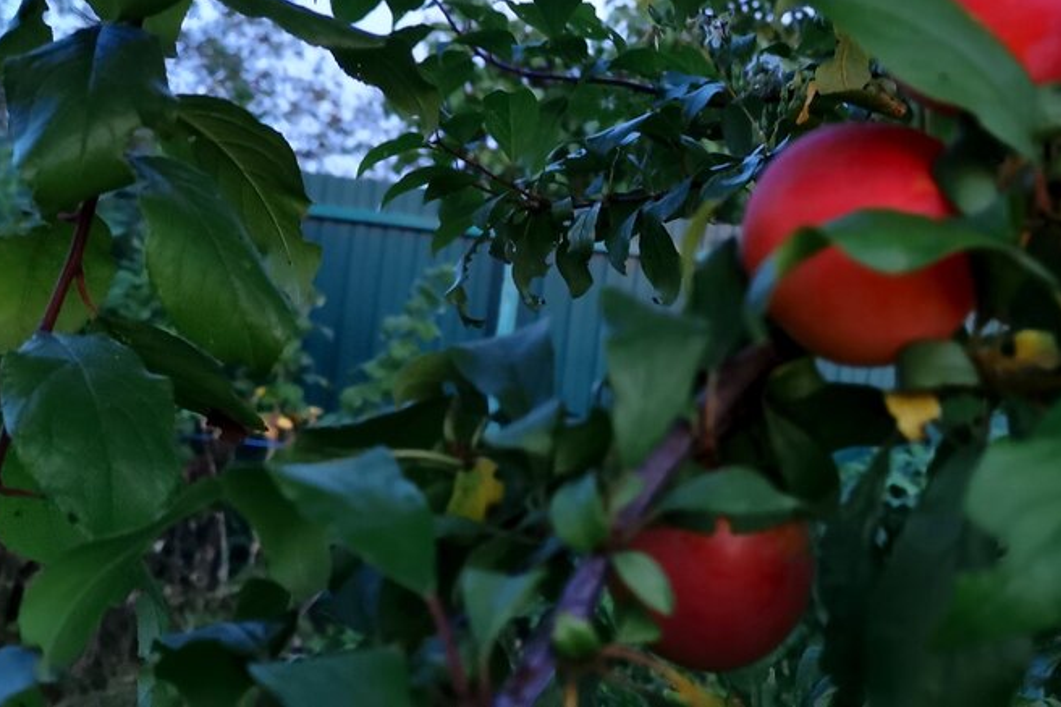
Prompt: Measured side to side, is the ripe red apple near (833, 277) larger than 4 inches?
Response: no

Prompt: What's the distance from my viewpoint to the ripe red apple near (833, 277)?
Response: 12.5 inches

